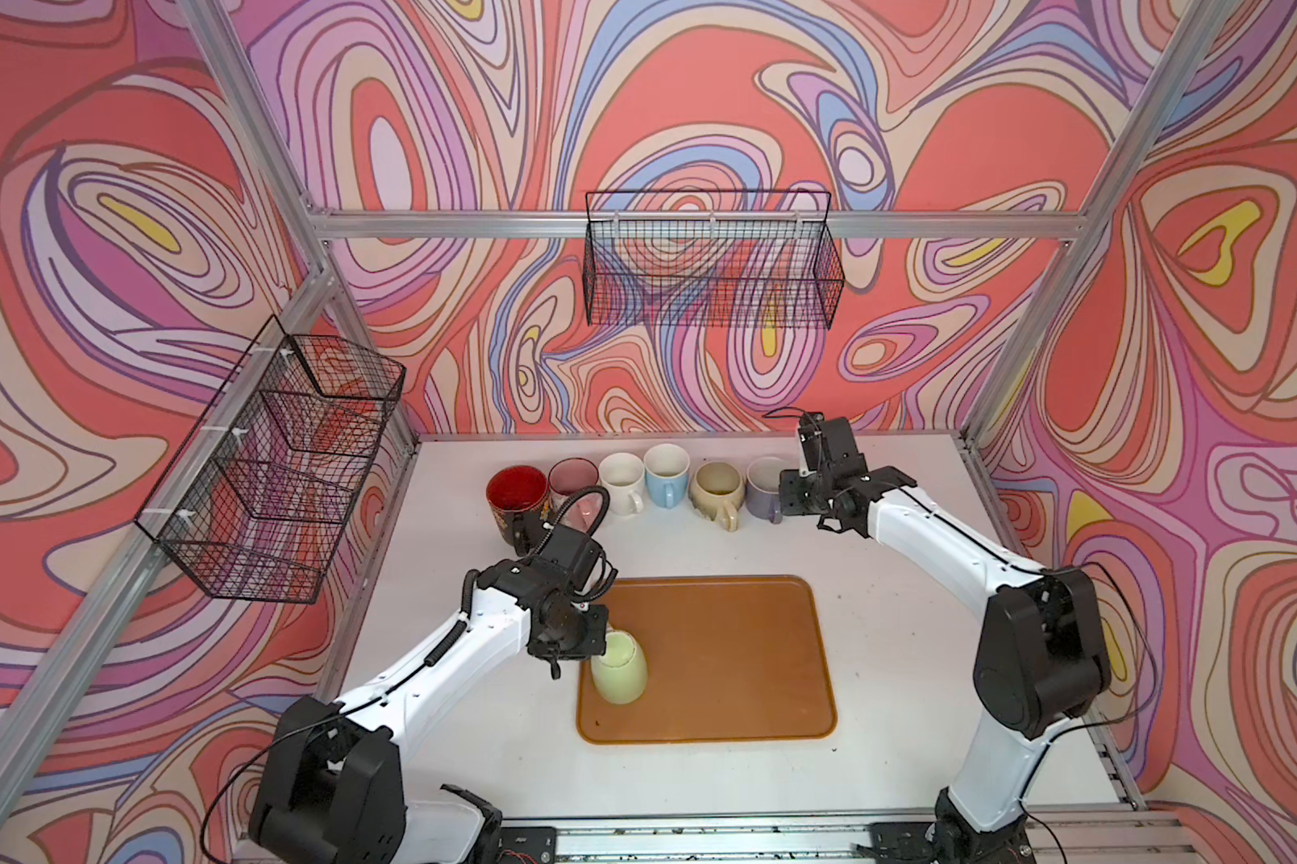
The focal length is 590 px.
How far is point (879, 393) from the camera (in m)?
1.201
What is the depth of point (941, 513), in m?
0.603
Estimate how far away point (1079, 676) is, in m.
0.503
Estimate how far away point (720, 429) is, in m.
1.268
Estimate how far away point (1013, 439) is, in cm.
114.4
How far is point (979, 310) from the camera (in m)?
1.059
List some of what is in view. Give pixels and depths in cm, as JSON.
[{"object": "beige ceramic teapot", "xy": [717, 483], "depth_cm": 111.0}]
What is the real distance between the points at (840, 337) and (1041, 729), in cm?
77.2
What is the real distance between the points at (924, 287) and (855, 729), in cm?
74.4
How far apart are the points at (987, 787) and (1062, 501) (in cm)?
58.6
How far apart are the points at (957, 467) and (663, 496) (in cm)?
62.5
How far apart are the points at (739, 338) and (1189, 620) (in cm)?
77.9
